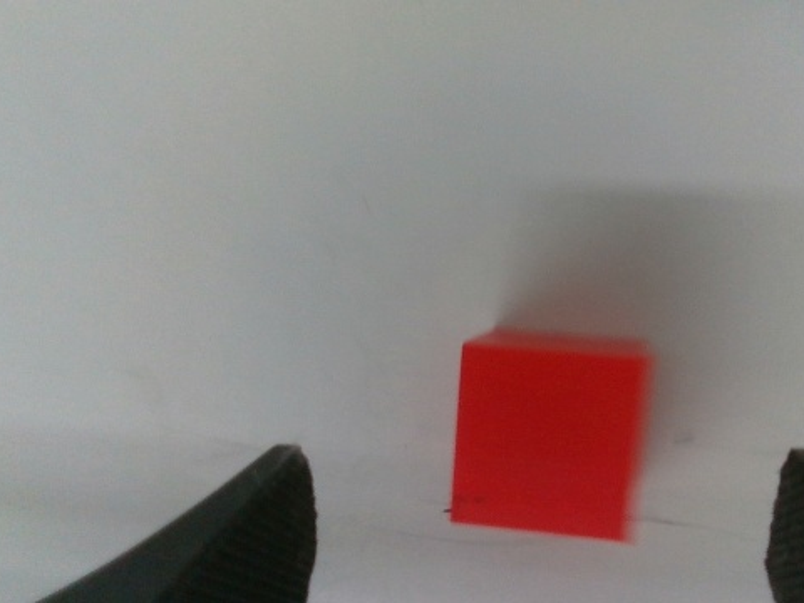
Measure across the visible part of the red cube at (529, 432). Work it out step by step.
Actual size ≈ 4.8 cm
Endpoints: (457, 426), (639, 441)
Size in the image = √((639 - 457)² + (441 - 426)²) = 183 px
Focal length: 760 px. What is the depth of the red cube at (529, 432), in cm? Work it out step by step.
Distance from the camera = focal length · actual size / size in the image = 760 · 4.8 / 183 = 19.9 cm
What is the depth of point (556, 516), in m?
0.201
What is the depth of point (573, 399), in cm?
19.8
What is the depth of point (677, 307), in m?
0.248
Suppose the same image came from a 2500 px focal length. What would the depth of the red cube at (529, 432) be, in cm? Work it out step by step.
Distance from the camera = focal length · actual size / size in the image = 2500 · 4.8 / 183 = 65.6 cm
